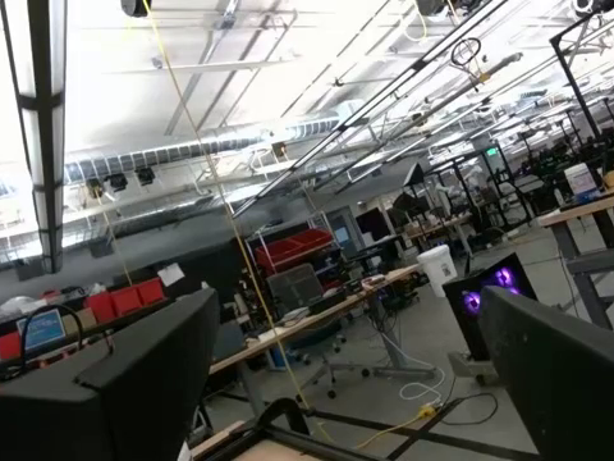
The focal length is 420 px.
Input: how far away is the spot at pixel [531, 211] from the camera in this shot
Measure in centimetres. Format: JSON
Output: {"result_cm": 455.3}
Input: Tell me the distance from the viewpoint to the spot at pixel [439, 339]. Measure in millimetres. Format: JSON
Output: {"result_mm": 3379}
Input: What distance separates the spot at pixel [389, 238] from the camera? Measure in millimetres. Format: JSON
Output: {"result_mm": 4553}
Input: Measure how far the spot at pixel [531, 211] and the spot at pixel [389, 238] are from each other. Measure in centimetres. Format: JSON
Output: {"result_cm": 159.8}
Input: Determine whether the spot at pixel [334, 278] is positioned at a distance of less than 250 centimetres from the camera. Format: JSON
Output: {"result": false}
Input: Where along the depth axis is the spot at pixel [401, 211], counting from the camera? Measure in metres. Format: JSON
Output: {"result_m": 4.859}
